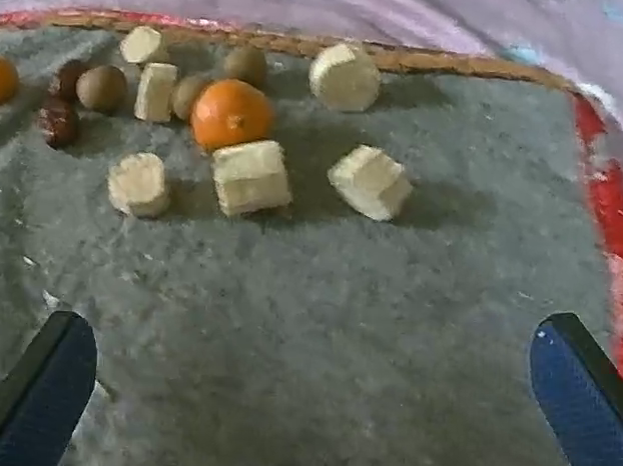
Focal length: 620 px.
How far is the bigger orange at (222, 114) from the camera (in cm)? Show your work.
Physical size ≈ 3.4 cm
Endpoints: (191, 122), (269, 103)
Apparent size = sqrt((269 - 191)^2 + (122 - 103)^2) = 80 px
Depth = focal length * physical size / apparent size = 620 * 3.4 / 80 = 26.4 cm
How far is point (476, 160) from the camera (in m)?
0.265
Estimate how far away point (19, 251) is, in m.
0.237
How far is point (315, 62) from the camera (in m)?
0.294
